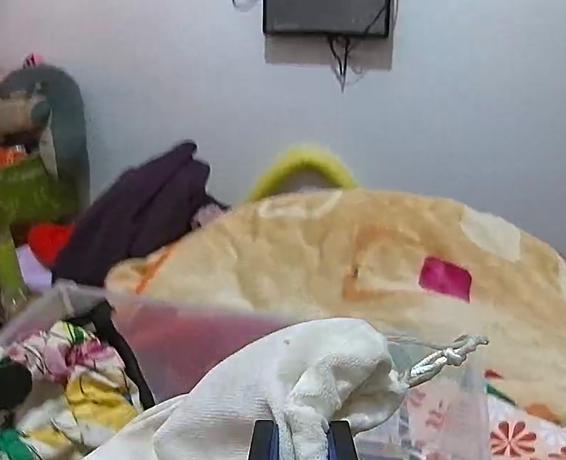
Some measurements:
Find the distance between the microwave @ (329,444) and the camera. not in this picture
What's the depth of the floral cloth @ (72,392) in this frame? 166 millimeters
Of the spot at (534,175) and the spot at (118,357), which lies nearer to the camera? the spot at (118,357)
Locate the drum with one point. no drum in this image
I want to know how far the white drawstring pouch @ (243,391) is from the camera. 127 millimeters
